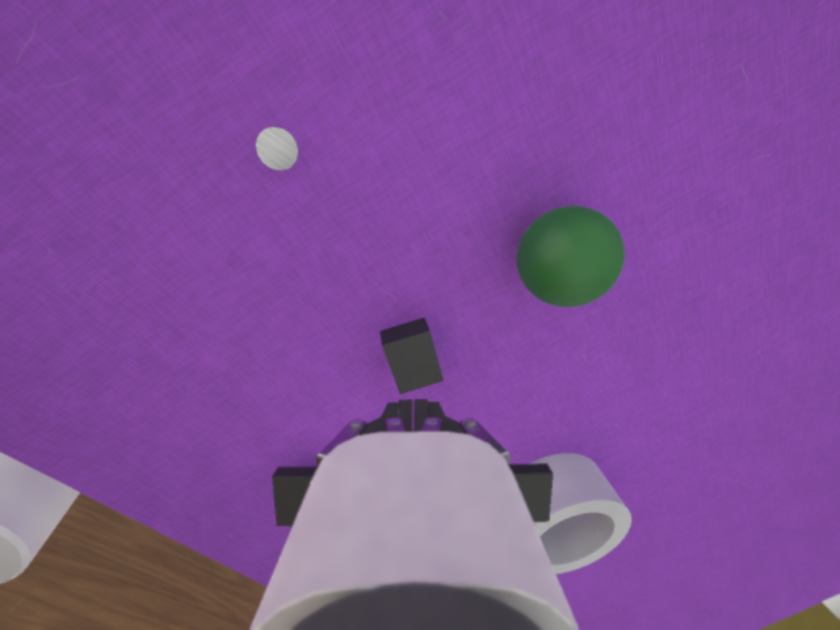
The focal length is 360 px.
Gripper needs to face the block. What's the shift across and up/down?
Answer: left by 0.1 cm and up by 0.6 cm
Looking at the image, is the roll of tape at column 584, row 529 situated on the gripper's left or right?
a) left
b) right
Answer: b
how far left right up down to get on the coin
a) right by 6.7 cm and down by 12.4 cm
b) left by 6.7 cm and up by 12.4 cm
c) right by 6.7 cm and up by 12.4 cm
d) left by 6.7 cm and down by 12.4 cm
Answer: b
